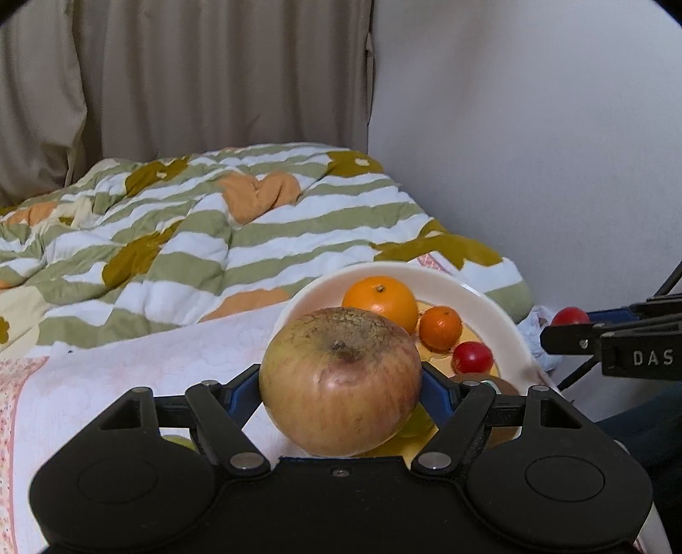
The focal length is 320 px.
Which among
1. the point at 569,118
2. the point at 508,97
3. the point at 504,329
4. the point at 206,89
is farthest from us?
the point at 206,89

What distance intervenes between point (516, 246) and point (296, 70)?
1.046m

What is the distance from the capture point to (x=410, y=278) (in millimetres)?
284

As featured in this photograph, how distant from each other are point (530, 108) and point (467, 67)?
23.6 cm

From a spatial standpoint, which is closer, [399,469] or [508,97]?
[399,469]

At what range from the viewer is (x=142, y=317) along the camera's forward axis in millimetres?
431

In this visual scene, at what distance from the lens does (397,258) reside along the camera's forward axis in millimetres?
524

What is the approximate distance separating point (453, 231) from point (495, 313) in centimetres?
72.6

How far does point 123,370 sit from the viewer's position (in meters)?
0.215

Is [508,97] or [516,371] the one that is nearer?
[516,371]

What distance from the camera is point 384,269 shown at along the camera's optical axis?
0.281m

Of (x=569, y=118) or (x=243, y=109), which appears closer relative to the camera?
(x=569, y=118)

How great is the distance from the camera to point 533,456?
5.6 centimetres

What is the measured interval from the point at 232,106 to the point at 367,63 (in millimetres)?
544

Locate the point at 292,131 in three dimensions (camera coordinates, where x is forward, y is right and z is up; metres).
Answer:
(1.223, -0.209, 0.707)

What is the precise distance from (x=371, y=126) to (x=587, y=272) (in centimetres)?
97.3

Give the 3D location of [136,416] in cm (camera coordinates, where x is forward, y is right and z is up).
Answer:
(8.1, -6.5, -3.8)

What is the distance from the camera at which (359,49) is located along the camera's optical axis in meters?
0.939

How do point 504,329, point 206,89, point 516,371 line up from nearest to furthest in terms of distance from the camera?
point 516,371, point 504,329, point 206,89

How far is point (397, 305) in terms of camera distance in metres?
0.227

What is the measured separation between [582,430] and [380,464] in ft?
0.179

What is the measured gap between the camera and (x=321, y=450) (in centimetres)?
11.6

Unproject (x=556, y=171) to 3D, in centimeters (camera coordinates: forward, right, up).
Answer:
(54.1, 46.9, 27.4)
